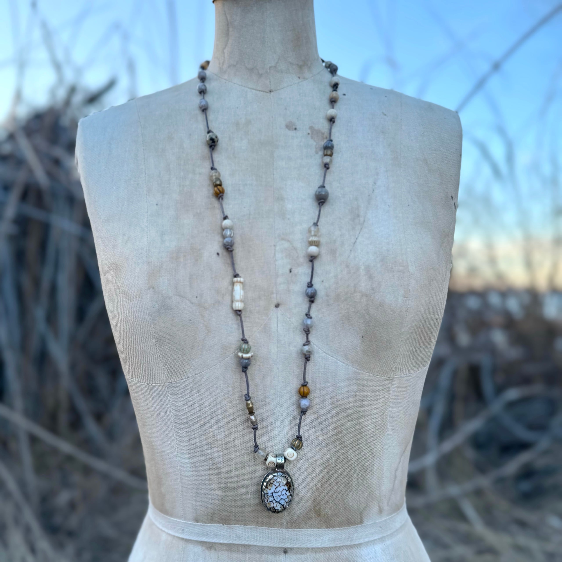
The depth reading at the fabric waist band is eighty-nine centimetres.
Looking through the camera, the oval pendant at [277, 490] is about eighty-nine centimetres away.
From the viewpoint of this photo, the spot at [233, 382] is ninety-one centimetres away.
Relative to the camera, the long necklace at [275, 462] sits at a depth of ninety centimetres.
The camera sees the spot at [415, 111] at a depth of ninety-nine centimetres.
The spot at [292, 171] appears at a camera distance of ninety-five centimetres.
